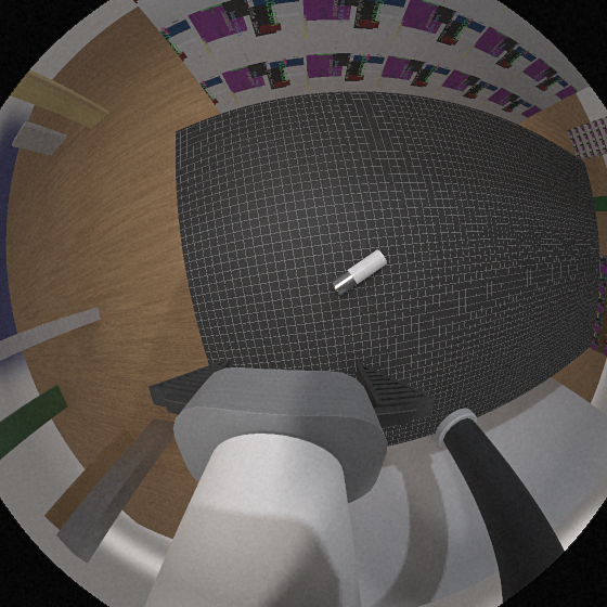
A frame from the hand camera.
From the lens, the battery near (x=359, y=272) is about 255 mm away.
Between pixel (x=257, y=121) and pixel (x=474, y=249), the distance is 364 mm.
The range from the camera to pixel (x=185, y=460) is 67 mm.
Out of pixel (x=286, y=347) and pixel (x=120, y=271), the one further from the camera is pixel (x=120, y=271).
